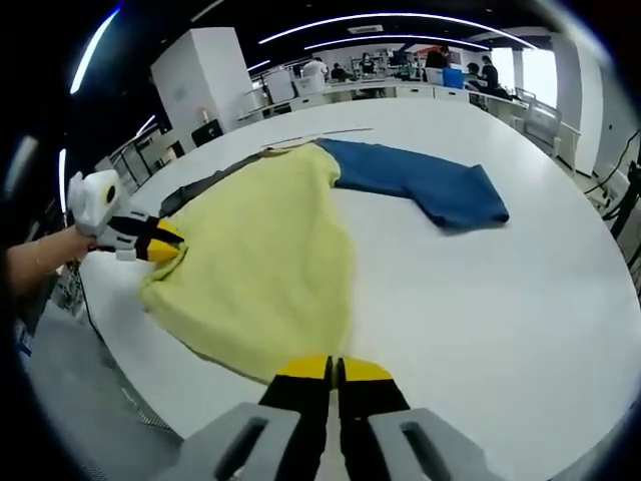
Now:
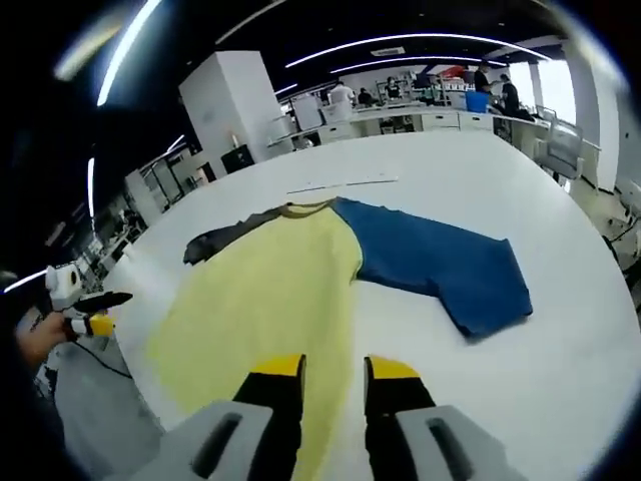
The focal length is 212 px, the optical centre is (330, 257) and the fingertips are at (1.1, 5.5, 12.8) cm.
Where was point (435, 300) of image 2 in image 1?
[410, 201]
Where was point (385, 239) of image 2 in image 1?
[362, 162]
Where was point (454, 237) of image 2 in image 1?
[428, 163]
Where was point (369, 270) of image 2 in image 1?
[346, 180]
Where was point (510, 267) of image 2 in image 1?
[484, 184]
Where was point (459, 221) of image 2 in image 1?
[434, 154]
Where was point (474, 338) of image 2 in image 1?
[449, 230]
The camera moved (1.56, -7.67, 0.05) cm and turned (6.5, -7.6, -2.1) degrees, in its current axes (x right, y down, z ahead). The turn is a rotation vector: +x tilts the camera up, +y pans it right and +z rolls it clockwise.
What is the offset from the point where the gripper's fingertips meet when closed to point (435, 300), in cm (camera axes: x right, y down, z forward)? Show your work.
Match in image 1: (410, 201)
Lens distortion: too large to triangulate
Depth ≈ 19.5 cm
Right of the camera ≈ 10.7 cm
Down from the camera ≈ 4.4 cm
Offset = (right, down, depth) - fingertips = (10.7, 4.4, 19.5) - (1.1, 5.5, 12.8) = (9.6, -1.1, 6.7) cm
Between the fingers? no
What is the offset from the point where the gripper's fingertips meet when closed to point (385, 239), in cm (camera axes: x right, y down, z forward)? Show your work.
Match in image 1: (362, 162)
Lens distortion: too large to triangulate
Depth ≈ 28.3 cm
Right of the camera ≈ 7.5 cm
Down from the camera ≈ -2.4 cm
Offset = (right, down, depth) - fingertips = (7.5, -2.4, 28.3) - (1.1, 5.5, 12.8) = (6.4, -7.9, 15.5) cm
Between the fingers? no
